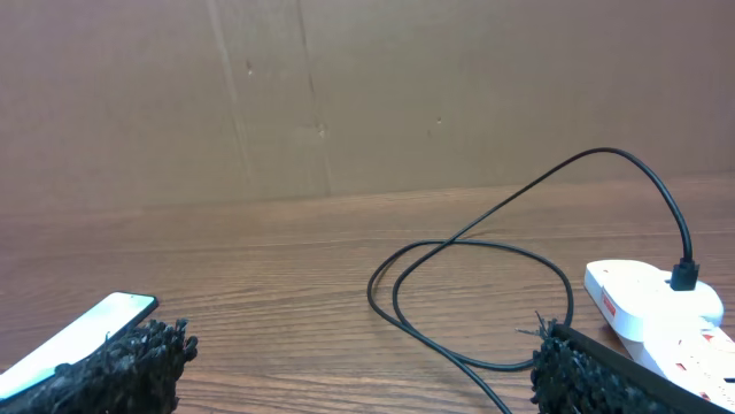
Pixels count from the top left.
### If my eyes are on the connector and I'm where the camera is, should I glance left or right to spot the phone?
left

### In image pixel coordinates, with x growing rightward, does the connector have a larger x value than the phone?
yes

### For an observer way out past the connector and the phone, facing the camera, which would be the foreground object, the phone or the connector?
the phone

### Would the phone lead if the connector and the phone got reeled in toward the camera together?
no

